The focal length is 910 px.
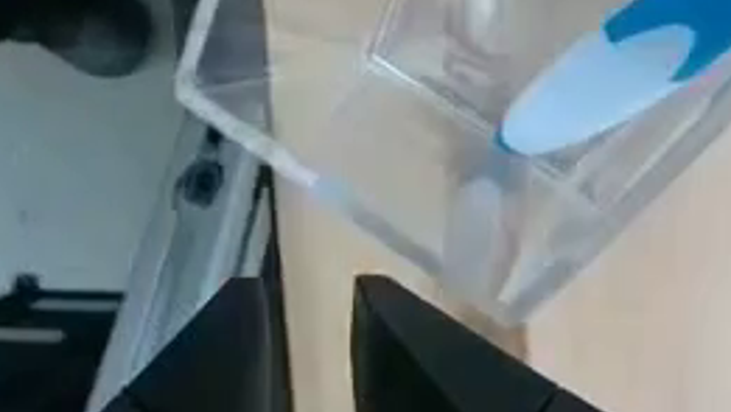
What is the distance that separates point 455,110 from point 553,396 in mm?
112

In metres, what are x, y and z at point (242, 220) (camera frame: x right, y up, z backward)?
(-0.027, -0.003, -0.196)

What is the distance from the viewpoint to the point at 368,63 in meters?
0.191

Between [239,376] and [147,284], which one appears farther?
[147,284]

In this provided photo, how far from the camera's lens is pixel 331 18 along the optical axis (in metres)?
0.192

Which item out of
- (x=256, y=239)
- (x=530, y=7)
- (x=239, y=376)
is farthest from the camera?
(x=256, y=239)

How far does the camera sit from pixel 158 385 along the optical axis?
7.5cm

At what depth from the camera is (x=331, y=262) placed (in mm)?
206

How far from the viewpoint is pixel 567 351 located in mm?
194

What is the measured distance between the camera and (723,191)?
180mm

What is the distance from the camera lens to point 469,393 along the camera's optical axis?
7.8 cm

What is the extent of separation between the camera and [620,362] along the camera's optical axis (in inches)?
7.53

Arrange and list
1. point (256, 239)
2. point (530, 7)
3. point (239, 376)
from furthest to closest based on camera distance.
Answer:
point (256, 239), point (530, 7), point (239, 376)

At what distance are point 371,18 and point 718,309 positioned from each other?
8.8 cm

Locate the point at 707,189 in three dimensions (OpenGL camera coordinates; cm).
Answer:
(6.3, 0.3, -18.0)

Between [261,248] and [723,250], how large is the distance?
0.301 ft

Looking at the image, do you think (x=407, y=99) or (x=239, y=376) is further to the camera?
(x=407, y=99)

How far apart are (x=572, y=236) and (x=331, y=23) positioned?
6.5 cm

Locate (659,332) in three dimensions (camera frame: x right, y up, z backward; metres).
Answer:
(0.056, -0.024, -0.188)

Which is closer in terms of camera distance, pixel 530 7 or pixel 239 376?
pixel 239 376

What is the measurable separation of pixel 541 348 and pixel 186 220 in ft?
0.259

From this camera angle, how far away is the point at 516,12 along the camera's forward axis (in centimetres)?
17.8
